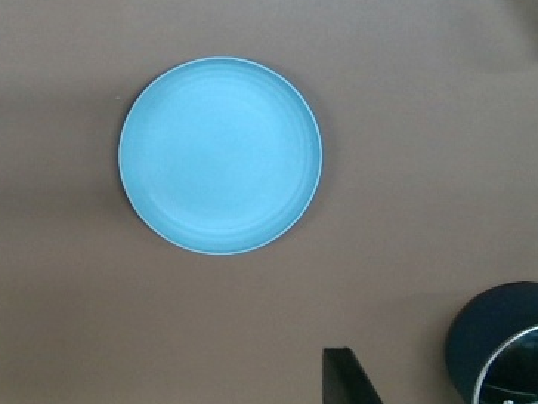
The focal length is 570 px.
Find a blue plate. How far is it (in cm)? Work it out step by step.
Position in the image: (222, 142)
Endpoints: (118, 155), (321, 155)
Apparent span = 321 − 118 = 203 px
Physical span ≈ 20.0 cm
Distance from the camera = focal length × physical span / apparent span = 570 × 20.0 / 203 = 56.2 cm
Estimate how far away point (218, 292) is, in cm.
61.3
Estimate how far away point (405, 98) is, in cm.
56.1
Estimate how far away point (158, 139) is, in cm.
57.3
